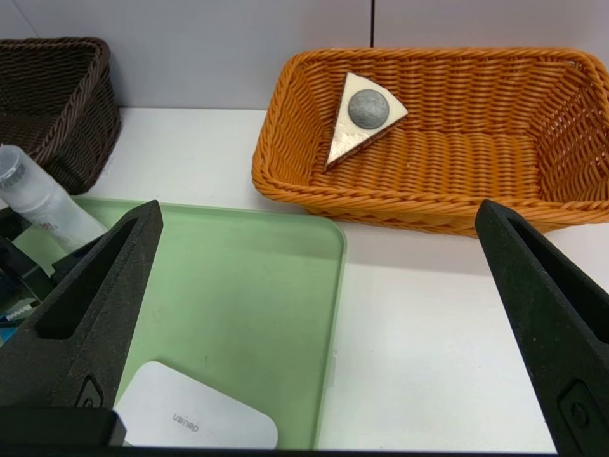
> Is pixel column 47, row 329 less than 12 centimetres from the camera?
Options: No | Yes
Yes
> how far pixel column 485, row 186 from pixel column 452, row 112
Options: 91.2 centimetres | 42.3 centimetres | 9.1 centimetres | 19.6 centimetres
9.1 centimetres
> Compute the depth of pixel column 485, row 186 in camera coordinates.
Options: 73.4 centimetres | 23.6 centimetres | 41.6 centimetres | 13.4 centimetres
41.6 centimetres
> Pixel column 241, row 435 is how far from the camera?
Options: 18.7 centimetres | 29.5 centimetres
29.5 centimetres
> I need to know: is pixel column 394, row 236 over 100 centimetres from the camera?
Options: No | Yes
No
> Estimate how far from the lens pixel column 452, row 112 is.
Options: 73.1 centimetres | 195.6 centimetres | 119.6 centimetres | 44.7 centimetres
44.7 centimetres
